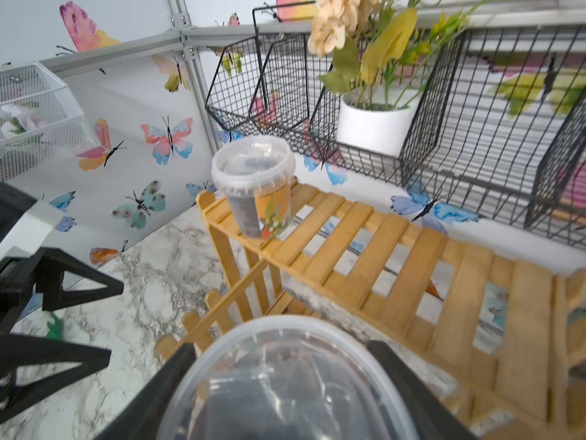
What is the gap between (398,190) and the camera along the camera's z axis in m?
0.459

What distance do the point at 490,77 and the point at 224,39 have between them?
0.473 metres

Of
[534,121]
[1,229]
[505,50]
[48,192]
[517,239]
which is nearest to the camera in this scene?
[1,229]

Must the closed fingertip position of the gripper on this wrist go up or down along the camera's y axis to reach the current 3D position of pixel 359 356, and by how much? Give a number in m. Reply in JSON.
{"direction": "up", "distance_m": 0.017}

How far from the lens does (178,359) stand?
3.23 inches

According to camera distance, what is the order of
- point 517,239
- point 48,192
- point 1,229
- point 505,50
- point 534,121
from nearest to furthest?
point 1,229 → point 505,50 → point 534,121 → point 517,239 → point 48,192

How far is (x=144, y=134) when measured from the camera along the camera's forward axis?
613 mm

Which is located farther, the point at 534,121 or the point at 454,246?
the point at 534,121

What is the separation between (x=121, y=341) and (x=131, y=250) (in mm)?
233

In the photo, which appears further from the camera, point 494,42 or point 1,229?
point 494,42

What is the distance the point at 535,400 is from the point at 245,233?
20.1cm

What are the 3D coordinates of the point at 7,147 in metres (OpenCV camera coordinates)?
(-0.415, -0.099, 0.328)

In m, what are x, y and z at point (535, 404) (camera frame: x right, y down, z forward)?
(0.122, 0.087, 0.133)

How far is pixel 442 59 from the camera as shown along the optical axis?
0.241 meters

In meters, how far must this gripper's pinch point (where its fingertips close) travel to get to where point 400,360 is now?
0.044

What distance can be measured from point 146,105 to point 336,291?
656 mm

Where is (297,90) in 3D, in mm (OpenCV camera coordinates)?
(8, -233, 476)

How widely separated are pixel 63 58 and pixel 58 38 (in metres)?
0.038

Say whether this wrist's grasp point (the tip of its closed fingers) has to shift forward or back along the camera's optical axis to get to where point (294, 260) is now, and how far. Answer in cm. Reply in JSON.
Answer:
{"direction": "forward", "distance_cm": 11.4}

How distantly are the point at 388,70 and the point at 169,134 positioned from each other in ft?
1.954

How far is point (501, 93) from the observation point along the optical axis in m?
0.311

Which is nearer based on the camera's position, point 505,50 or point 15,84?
point 505,50

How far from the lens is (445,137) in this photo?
1.166 ft

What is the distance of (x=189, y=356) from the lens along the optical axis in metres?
0.087

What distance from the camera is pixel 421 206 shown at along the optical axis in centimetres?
44.4

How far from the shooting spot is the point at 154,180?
2.215 feet

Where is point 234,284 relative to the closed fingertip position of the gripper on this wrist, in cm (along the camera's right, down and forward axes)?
(-7.9, 3.6, 25.2)
